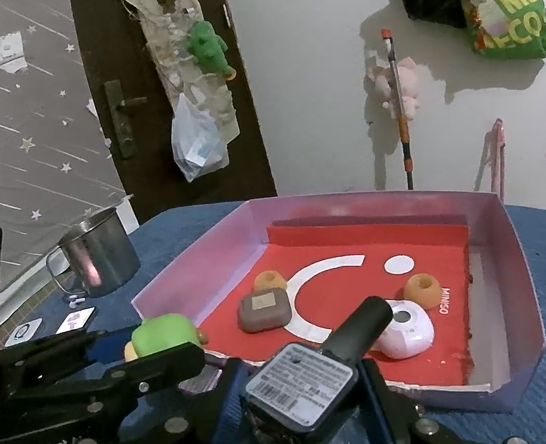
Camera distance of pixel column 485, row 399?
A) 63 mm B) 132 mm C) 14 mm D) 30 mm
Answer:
B
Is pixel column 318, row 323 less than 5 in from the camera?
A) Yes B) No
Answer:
B
